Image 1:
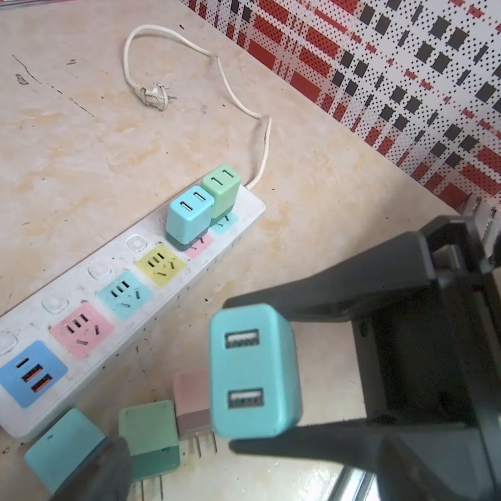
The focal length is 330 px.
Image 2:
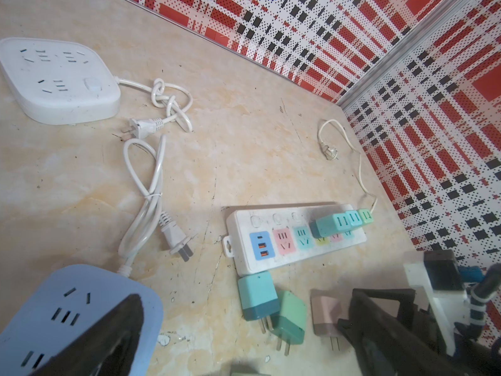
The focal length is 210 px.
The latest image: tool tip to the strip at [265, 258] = 186 mm
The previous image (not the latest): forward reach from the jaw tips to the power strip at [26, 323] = 143 mm
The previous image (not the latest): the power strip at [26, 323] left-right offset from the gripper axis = 171 mm to the left
